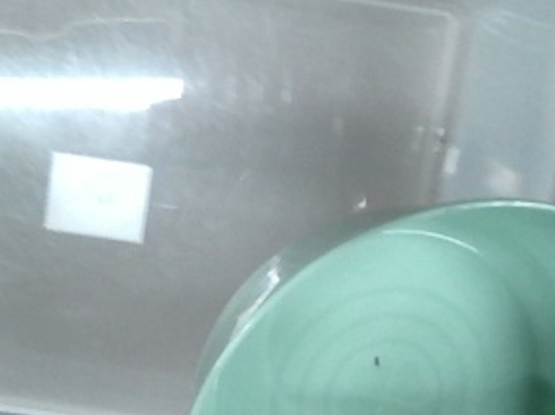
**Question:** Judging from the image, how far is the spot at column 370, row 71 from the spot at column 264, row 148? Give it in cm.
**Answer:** 5.9 cm

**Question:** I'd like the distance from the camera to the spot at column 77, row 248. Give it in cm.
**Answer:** 34.8 cm

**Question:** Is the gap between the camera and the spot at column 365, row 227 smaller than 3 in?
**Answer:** no

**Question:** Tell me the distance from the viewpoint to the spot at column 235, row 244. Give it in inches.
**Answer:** 13.9 in

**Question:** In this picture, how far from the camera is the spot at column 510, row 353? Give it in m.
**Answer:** 0.201 m

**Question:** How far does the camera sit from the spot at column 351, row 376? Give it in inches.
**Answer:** 7.9 in

